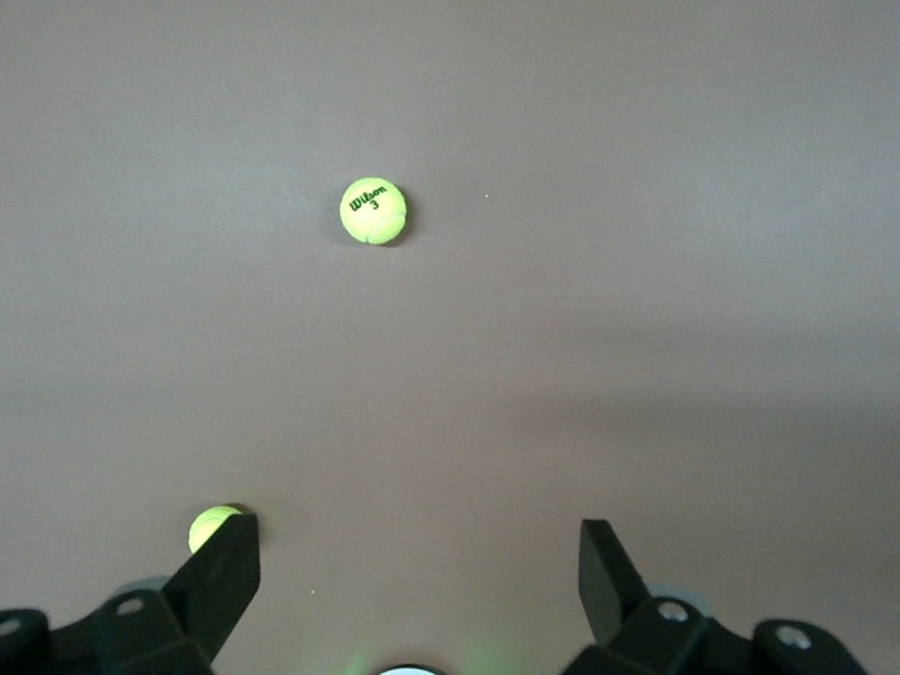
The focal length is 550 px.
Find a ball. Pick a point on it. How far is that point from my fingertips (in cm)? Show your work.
Where the fingertips would meet: at (420, 549), depth ≈ 16.4 cm
Ball: at (373, 204), depth ≈ 55.0 cm
Forward = object depth - fingertip depth = 55.0 - 16.4 = 38.6 cm
Right of the fingertips ≈ -7.1 cm
Down from the fingertips ≈ -20.2 cm
Distance = sqrt(forward^2 + right^2 + down^2) = sqrt(38.6^2 + (-7.1)^2 + (-20.2)^2) = 44.1 cm
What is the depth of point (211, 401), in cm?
64.3
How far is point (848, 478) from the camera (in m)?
0.649
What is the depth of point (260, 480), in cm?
65.8
